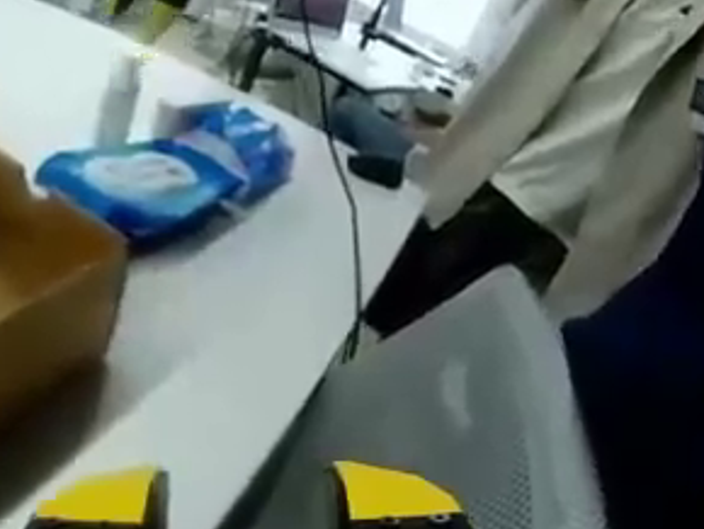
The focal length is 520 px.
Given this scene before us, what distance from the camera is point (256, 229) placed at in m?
0.500

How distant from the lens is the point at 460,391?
0.268 metres

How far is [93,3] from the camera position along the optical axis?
3465 mm

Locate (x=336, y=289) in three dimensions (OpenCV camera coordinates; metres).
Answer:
(-0.014, 0.024, 0.479)

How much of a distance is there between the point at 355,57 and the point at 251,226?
2.306ft

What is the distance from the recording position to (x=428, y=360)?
30.8 cm

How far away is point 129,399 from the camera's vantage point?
274mm

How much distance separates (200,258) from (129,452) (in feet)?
0.668

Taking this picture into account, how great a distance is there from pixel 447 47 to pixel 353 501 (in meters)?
4.670

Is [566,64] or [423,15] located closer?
[566,64]

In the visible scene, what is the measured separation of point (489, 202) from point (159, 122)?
1.705 ft

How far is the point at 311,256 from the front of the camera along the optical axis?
50.8cm

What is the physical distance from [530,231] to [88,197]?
0.652 m

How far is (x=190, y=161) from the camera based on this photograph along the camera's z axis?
1.530 feet

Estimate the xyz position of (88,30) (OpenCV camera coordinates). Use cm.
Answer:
(-49.6, -46.1, 82.3)

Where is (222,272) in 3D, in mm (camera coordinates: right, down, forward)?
(-108, 7, 417)

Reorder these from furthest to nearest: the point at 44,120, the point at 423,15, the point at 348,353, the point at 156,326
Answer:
1. the point at 423,15
2. the point at 44,120
3. the point at 348,353
4. the point at 156,326

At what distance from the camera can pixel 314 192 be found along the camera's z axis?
63.4 centimetres

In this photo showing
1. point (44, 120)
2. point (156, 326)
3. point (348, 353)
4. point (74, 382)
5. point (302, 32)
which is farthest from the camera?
point (302, 32)

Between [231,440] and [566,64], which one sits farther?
[566,64]

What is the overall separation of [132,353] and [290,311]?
0.483 feet

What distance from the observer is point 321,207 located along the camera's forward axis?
0.609 metres

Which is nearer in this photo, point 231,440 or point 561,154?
point 231,440
